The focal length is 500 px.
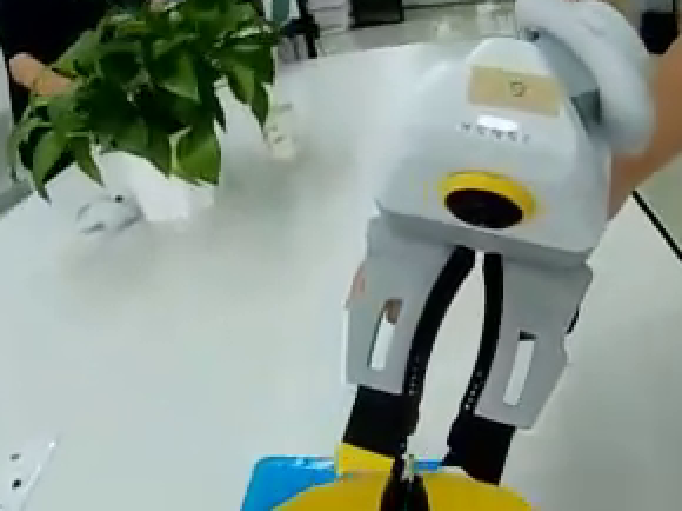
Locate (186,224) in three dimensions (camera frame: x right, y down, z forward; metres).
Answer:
(-0.216, -0.042, 0.668)

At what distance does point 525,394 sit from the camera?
0.160 m

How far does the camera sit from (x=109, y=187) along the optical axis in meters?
0.681

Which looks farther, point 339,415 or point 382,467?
point 339,415

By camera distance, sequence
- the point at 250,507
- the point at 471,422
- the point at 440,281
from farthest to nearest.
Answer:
the point at 250,507
the point at 440,281
the point at 471,422

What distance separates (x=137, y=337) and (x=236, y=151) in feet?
1.694

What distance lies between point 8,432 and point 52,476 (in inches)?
3.80

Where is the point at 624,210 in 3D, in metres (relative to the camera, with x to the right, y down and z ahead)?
(0.316, -0.050, 0.488)

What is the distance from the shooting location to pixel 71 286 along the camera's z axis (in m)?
0.585

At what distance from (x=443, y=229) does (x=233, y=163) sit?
732 millimetres

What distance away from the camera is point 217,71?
22.15 inches

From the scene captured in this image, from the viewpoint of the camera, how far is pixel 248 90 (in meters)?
0.592

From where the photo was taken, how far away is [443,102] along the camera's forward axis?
0.129m

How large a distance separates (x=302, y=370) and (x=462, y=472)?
9.46 inches

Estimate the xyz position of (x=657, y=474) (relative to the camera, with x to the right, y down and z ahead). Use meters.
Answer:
(0.189, 0.137, 0.235)

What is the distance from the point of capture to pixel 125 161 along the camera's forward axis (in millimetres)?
627

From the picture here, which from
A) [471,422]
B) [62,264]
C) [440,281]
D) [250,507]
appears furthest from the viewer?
[62,264]

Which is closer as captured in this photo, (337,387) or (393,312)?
(393,312)

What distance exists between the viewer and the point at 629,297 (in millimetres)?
374

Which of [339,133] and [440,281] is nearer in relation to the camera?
[440,281]

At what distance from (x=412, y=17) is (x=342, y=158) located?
5772 millimetres

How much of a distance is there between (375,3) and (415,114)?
6.524 meters

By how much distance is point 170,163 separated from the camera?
0.566 metres
